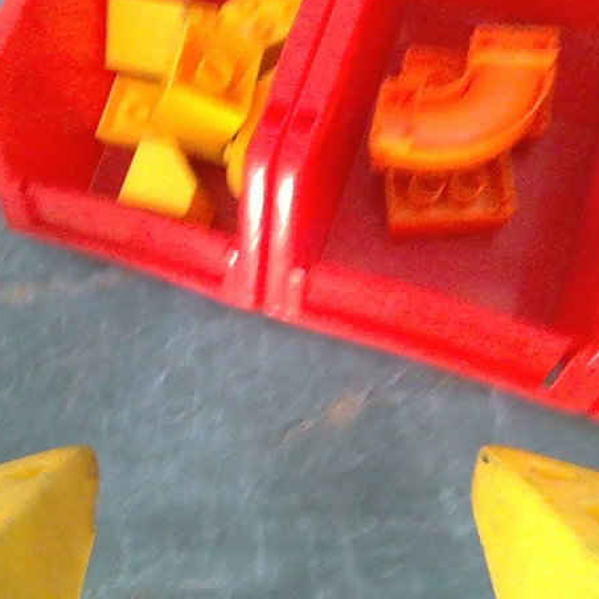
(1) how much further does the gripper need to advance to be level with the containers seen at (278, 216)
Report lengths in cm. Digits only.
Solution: 9.3
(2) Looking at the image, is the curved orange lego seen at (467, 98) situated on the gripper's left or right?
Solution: right
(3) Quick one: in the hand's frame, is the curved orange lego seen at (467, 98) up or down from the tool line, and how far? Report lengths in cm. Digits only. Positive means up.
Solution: 4.8
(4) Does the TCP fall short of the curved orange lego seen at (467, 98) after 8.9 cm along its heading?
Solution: Yep.
